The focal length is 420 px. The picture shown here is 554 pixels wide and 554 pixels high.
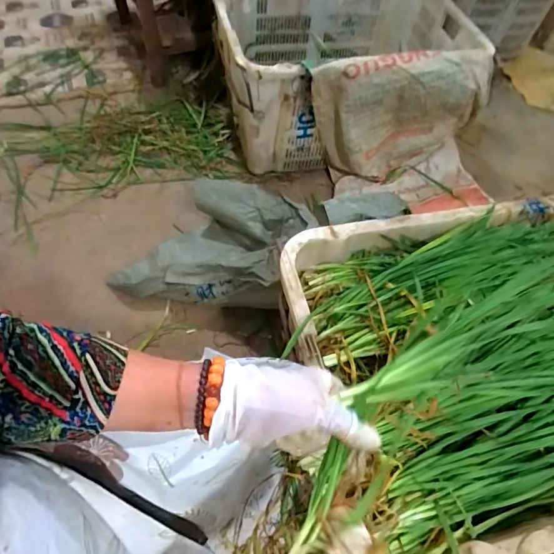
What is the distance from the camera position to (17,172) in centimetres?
129.4

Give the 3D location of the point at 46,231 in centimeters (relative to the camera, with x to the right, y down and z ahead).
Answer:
(-62.5, -12.3, 114.4)

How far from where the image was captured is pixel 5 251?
1.09 m

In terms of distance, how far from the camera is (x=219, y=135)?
1419mm

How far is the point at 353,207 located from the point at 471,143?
104.8 centimetres

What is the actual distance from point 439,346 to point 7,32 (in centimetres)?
227.0

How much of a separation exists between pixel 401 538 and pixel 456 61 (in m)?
1.09

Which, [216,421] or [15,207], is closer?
[216,421]

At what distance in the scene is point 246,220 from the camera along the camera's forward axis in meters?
1.08

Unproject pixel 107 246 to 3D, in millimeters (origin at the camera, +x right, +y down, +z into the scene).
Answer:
(-448, -80, 1117)

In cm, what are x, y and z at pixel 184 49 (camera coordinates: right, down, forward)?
(-33.2, -81.9, 151.7)

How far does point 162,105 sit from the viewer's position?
60.62 inches

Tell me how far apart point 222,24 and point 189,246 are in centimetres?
62.8

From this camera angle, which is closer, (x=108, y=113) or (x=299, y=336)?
(x=299, y=336)

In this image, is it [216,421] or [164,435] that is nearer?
[216,421]

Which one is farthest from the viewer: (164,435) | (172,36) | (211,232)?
(172,36)

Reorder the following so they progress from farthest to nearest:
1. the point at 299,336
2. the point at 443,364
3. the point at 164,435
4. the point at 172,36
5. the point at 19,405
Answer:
the point at 172,36
the point at 299,336
the point at 164,435
the point at 443,364
the point at 19,405

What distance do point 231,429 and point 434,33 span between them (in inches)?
61.68

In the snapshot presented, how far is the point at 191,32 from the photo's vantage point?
4.917 ft

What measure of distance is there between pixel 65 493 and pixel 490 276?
62.7cm

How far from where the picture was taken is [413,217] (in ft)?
2.34

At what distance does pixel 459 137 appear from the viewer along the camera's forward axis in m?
1.55

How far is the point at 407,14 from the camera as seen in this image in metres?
1.43
